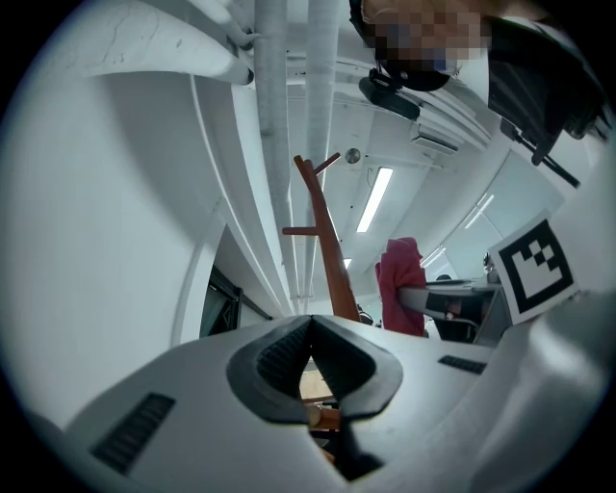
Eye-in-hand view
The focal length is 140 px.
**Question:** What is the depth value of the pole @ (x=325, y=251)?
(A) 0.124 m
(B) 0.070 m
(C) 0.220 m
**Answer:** C

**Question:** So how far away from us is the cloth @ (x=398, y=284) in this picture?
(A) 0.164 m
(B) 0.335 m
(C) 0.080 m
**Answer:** A

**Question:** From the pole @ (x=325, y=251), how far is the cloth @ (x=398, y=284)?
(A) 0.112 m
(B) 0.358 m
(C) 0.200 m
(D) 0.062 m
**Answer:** A

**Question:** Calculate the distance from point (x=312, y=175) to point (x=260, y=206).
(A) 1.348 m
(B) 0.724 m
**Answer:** B

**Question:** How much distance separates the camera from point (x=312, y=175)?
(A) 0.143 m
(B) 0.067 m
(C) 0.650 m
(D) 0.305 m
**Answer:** D

